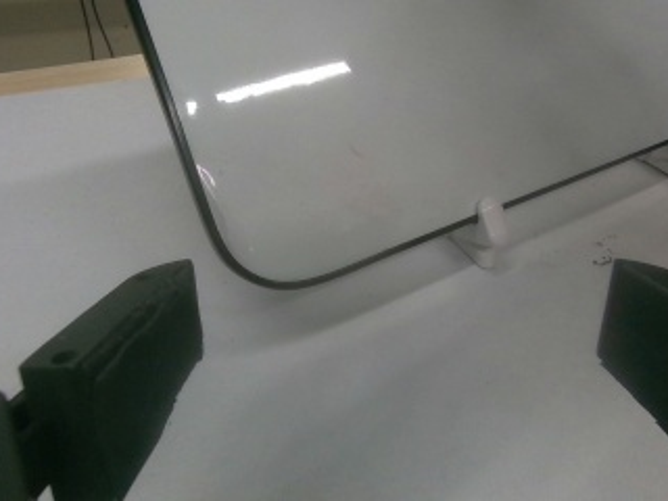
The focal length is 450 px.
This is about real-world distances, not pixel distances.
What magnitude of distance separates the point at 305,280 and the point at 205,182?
0.168 ft

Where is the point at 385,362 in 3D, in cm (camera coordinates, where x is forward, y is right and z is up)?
(18.2, 2.1, -4.5)

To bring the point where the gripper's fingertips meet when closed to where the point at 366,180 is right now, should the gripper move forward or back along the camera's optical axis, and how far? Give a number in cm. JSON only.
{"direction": "forward", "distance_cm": 7.1}

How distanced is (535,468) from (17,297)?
0.218 m

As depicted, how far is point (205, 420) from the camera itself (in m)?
0.164

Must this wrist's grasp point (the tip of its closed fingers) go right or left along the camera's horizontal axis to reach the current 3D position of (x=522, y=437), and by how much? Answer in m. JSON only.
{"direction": "right", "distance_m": 0.054}

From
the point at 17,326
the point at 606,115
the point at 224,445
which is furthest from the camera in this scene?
the point at 606,115

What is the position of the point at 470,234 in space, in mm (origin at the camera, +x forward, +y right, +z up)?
(215, 66, 8)

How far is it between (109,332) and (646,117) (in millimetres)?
295

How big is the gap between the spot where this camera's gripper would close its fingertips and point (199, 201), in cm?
8.1

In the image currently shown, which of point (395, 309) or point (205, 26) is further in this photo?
point (395, 309)

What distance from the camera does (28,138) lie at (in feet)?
0.924

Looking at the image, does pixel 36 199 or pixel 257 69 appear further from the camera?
pixel 36 199

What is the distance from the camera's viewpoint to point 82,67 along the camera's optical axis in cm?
39.9

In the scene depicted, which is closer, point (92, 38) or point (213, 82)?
point (213, 82)

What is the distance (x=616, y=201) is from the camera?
26.3 cm

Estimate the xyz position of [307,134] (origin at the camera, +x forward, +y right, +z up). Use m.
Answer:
(0.174, -0.010, 0.044)

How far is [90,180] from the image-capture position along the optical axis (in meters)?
0.256

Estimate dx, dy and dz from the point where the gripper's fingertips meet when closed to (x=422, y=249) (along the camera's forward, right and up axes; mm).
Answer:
(114, 31, 8)

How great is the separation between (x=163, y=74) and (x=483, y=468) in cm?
17.4

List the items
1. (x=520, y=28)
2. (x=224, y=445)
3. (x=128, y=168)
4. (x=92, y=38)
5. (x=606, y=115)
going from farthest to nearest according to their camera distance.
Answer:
(x=92, y=38) → (x=128, y=168) → (x=606, y=115) → (x=520, y=28) → (x=224, y=445)

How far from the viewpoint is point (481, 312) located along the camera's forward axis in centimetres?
20.1

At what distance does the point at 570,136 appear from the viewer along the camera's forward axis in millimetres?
228

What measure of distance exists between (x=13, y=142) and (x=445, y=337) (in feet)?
0.898

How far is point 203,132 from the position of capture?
0.160 meters

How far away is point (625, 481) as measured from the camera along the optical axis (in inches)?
5.96
